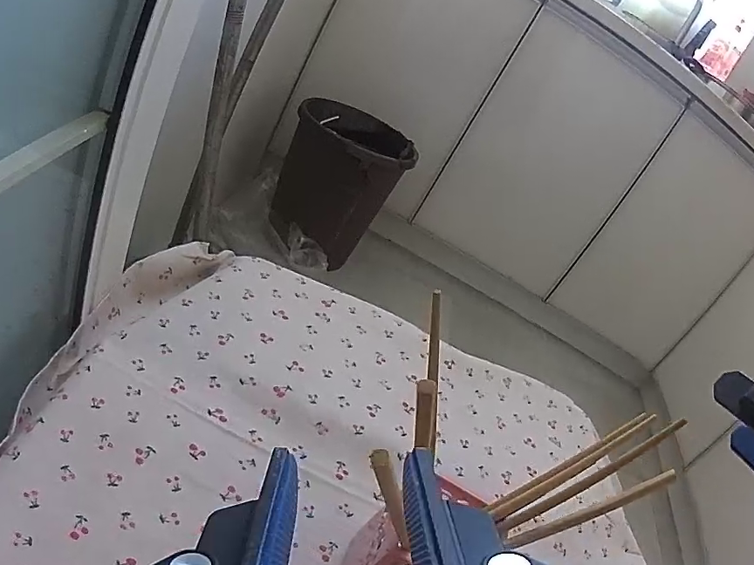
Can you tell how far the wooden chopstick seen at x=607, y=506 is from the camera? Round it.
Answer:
Approximately 11 inches.
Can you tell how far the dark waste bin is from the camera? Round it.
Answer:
Approximately 38 inches.
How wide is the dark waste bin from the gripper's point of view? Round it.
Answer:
Looks like 8 inches.
